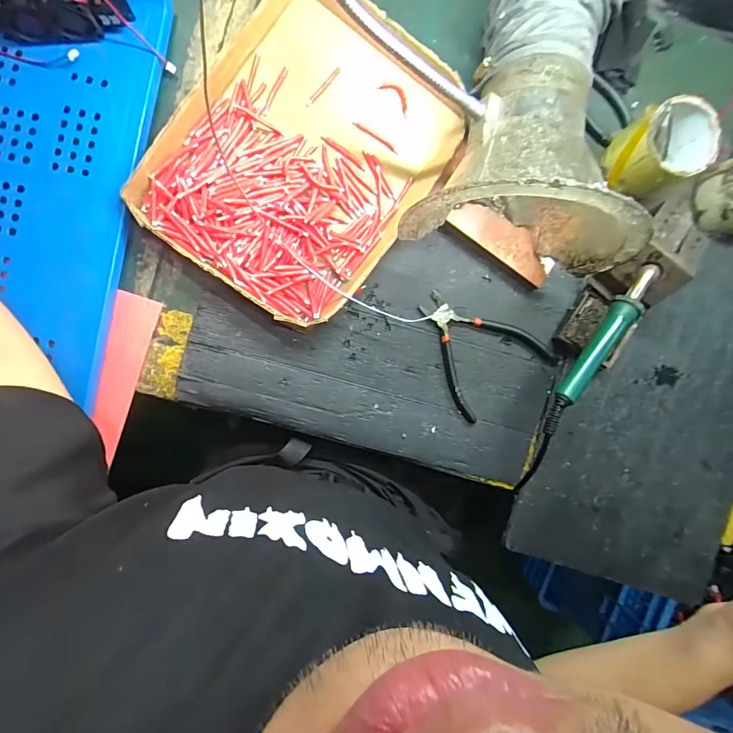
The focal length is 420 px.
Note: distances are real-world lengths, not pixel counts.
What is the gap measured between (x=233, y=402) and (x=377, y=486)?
7.59 inches

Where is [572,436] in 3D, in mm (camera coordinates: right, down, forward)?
(244, 83, 500)

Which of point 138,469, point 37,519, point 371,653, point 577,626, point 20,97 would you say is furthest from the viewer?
point 577,626

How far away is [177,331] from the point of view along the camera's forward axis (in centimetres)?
46.1

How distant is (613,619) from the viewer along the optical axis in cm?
72.5

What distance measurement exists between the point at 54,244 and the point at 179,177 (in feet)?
0.485

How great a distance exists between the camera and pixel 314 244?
17.92 inches

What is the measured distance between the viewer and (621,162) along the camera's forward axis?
47.5 cm

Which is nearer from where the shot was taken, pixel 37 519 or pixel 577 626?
pixel 37 519

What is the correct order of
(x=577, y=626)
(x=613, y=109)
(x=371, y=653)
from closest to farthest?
(x=371, y=653)
(x=613, y=109)
(x=577, y=626)

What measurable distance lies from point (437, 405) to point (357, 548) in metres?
0.218

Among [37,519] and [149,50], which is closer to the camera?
[37,519]

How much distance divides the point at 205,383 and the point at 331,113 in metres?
0.327

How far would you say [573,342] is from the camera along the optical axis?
490 mm

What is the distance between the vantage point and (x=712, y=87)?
1.789ft

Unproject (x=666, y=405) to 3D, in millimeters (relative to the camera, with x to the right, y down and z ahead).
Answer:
(364, 48, 512)

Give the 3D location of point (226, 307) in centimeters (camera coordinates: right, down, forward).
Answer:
(-15.3, -6.5, 46.4)

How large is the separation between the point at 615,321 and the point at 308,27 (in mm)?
452

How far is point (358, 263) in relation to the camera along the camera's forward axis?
45.6 cm

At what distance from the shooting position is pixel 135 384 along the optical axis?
45.5cm

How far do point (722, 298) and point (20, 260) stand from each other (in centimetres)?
80.9

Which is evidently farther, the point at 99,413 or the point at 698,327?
the point at 698,327

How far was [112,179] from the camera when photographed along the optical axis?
43.4cm
